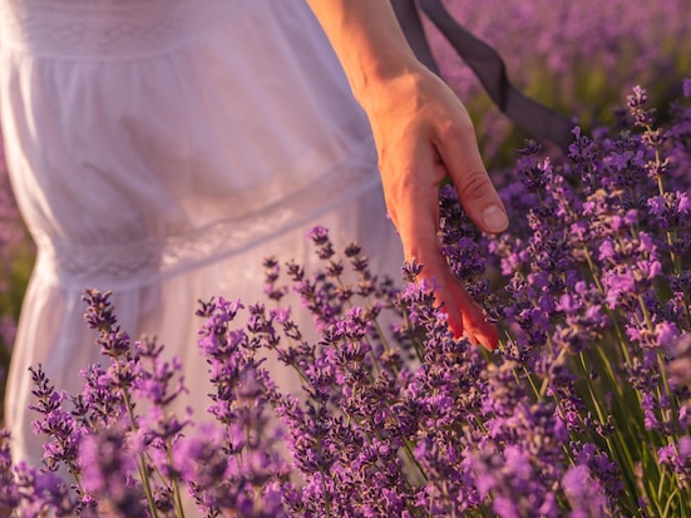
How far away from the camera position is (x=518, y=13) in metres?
6.61

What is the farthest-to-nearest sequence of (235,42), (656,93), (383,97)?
(656,93)
(235,42)
(383,97)

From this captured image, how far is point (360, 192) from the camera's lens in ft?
8.46

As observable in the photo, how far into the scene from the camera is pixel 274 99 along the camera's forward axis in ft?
8.27

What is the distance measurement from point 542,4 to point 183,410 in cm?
522

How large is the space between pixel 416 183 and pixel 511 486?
71cm

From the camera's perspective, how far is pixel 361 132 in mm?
2595

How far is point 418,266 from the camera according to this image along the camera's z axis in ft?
4.69

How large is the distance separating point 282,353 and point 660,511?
0.62 m

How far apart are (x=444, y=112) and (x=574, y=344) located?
59 cm

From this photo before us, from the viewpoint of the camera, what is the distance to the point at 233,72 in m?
2.47

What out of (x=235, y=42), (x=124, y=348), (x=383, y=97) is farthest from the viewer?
(x=235, y=42)

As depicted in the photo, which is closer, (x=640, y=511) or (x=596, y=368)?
(x=640, y=511)

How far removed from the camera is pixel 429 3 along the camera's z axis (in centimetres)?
214

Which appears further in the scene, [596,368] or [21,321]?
[21,321]

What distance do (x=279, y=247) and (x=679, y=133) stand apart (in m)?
1.12

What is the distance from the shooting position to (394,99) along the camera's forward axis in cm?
159

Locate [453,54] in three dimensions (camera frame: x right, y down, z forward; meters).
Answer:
(0.76, -1.45, 6.62)

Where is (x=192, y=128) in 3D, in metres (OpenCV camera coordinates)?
(-0.41, -0.35, 2.47)

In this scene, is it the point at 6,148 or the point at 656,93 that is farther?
the point at 656,93

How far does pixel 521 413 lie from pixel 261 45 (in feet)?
5.69

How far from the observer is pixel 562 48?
6.25 meters

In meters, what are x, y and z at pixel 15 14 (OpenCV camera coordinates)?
(-0.89, -0.66, 2.50)
